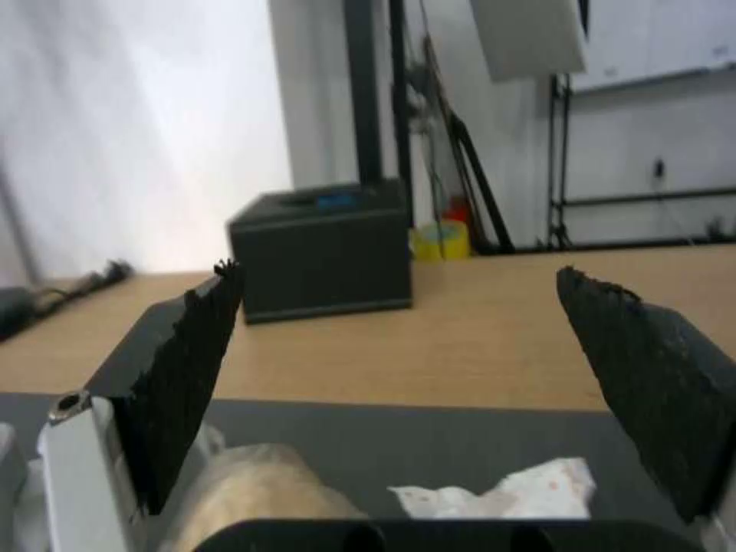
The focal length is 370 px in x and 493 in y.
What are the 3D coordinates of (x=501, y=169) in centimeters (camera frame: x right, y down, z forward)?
(92.7, -57.5, 265.3)

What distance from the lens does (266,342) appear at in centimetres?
40.4

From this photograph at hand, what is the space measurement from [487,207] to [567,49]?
105.4 cm

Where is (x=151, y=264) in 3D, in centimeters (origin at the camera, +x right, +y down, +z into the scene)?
(-38.1, -1.7, 65.1)

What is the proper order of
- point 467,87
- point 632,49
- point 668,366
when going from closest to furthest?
point 668,366
point 632,49
point 467,87

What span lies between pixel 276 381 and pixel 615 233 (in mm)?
2829

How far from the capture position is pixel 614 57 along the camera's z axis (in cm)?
213.8

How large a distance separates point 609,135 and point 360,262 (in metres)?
2.645

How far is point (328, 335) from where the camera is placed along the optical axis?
39.9 cm

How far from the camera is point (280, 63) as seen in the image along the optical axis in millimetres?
534

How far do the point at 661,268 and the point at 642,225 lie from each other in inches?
100.28

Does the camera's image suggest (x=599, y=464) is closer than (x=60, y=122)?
Yes

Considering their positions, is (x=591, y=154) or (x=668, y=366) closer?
(x=668, y=366)

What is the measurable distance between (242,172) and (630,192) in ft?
9.003

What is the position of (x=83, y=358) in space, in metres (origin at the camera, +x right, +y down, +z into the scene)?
(-0.324, 0.069, 0.421)

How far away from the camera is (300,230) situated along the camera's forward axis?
39.8cm

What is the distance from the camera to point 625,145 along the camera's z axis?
2422 mm

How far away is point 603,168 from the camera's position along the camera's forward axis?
8.157 ft

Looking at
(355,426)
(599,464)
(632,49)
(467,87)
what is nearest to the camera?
(599,464)

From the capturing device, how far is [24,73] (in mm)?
620

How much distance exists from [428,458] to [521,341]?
0.479 feet

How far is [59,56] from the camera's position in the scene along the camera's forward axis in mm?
595
